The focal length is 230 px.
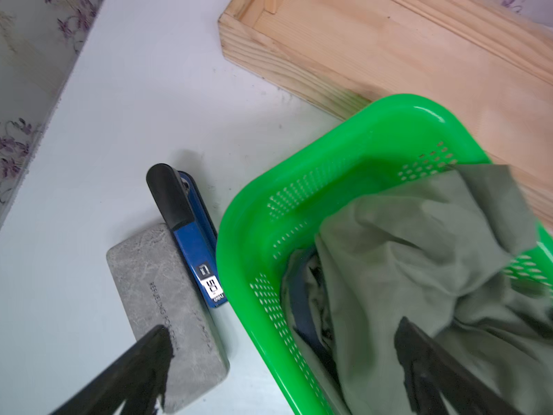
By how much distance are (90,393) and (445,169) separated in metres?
0.292

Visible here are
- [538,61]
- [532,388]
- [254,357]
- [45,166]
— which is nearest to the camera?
[532,388]

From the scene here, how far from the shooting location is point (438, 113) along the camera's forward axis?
0.722 feet

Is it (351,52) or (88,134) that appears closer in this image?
(88,134)

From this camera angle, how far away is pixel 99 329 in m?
0.254

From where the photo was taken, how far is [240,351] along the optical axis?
259 mm

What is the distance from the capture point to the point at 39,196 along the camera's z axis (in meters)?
0.275

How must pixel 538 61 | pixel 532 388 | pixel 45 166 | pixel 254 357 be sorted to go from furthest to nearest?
pixel 538 61
pixel 45 166
pixel 254 357
pixel 532 388

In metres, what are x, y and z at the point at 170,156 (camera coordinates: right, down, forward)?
(-0.131, -0.059, 0.294)

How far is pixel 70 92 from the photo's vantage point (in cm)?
30.2

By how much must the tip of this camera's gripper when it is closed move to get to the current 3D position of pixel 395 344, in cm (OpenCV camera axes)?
(4.7, 0.5, 0.2)

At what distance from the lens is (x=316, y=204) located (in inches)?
11.47

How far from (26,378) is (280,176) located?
1.035ft

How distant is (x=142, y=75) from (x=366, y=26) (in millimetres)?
330

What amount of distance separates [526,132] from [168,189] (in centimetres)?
49.8

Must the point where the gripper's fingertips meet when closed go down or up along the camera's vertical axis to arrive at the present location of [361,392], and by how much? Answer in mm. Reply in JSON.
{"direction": "down", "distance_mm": 68}

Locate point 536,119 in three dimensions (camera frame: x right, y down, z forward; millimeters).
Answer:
(398, -126, 337)

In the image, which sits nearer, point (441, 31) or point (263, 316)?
point (263, 316)

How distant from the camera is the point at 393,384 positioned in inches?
5.95

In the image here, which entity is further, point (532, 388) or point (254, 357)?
point (254, 357)

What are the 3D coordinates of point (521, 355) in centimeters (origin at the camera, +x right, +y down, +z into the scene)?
(17.1, 9.7, 15.6)

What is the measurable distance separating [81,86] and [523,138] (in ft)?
2.026

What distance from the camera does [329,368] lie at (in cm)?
19.9

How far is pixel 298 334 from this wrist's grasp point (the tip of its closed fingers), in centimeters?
12.6

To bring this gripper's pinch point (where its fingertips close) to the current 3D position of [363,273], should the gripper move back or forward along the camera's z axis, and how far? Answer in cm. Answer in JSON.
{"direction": "forward", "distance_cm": 7.9}

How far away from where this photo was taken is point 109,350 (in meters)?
0.251

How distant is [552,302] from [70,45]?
0.637 meters
